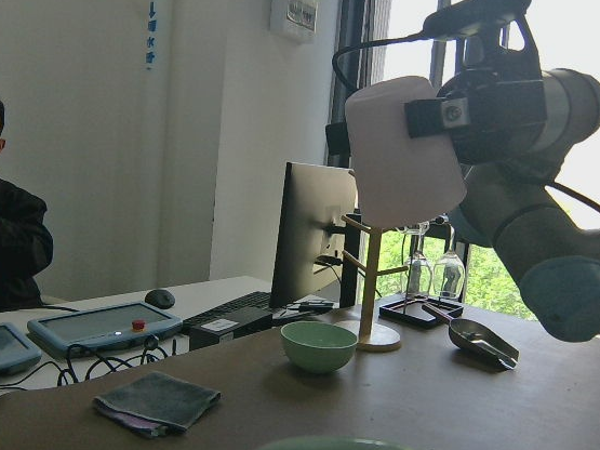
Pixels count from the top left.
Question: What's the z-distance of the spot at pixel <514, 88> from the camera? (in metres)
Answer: 0.341

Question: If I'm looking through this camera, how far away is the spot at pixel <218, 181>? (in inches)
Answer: 101.0

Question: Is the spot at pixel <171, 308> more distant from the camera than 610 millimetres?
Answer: Yes.

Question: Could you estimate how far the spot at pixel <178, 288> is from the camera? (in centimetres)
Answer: 168.1

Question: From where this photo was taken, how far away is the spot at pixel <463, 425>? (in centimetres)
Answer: 70.4

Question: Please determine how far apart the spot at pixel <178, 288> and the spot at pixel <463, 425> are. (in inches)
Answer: 45.9

